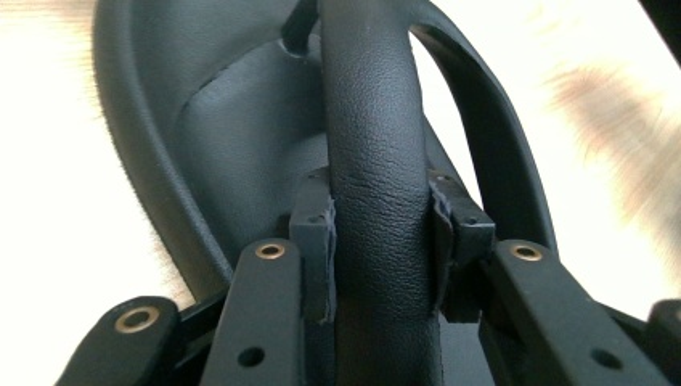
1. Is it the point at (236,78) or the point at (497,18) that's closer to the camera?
point at (236,78)
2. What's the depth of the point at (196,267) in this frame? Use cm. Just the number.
8.7
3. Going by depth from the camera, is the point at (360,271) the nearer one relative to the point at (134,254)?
Yes
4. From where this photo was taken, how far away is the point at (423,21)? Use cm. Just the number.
9.2
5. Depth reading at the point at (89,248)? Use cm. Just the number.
10.3
